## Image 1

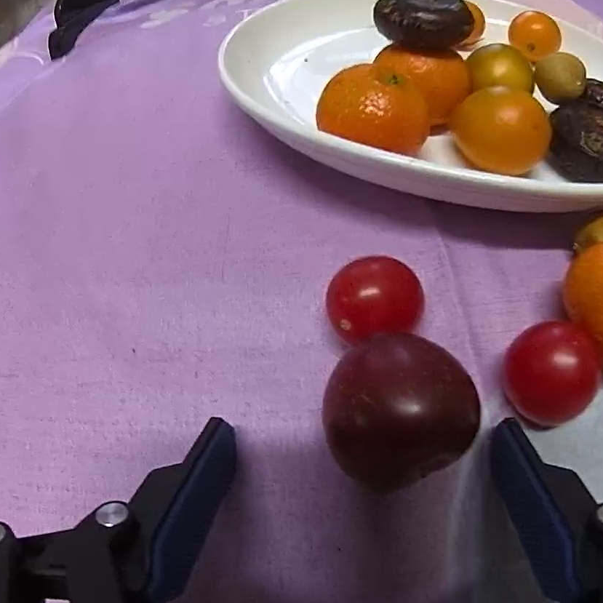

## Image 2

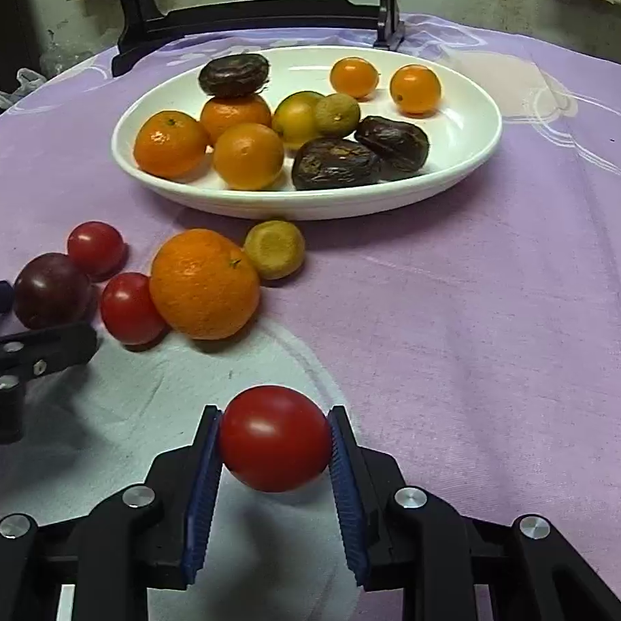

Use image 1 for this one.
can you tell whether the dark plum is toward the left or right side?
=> right
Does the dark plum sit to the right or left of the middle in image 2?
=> left
